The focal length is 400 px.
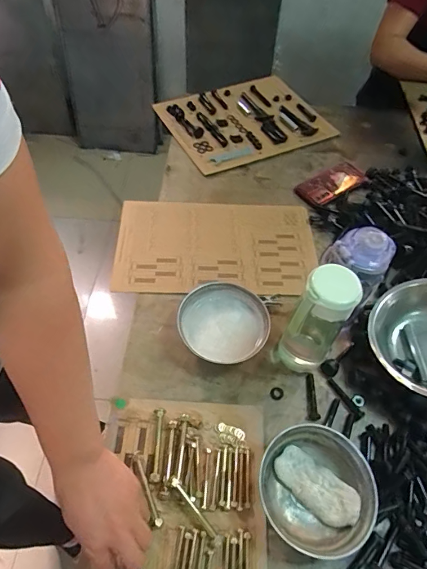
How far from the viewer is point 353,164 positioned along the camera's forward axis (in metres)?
0.969

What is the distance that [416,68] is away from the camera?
1.117m

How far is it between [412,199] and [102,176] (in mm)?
1595

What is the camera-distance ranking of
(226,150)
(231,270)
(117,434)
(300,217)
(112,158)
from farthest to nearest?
(112,158) → (226,150) → (300,217) → (231,270) → (117,434)

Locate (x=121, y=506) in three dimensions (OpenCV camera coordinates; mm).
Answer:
(-101, 244, 441)

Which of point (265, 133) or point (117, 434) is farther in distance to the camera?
point (265, 133)

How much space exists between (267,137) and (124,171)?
121.8 cm

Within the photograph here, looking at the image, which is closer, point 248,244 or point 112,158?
point 248,244

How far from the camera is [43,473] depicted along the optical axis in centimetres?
99.1

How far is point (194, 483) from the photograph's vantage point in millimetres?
538

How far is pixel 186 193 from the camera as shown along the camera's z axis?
914 millimetres

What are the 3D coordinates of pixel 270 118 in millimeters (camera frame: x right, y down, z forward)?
(150, -436, 1055)

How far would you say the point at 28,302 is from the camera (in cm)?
34.6

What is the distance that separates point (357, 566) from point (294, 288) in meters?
0.425

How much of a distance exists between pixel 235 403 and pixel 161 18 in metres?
1.855

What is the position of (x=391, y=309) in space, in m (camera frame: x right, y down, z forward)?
(0.297, 0.041, 0.671)

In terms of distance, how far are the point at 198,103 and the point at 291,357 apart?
30.25 inches

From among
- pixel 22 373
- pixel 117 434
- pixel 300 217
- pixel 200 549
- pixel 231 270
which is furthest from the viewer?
pixel 300 217

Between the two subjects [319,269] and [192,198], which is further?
[192,198]

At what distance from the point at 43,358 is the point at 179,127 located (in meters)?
0.809

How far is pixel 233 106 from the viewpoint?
1094 mm

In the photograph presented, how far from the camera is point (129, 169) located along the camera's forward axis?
206.6 cm

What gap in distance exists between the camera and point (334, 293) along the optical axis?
0.497 metres
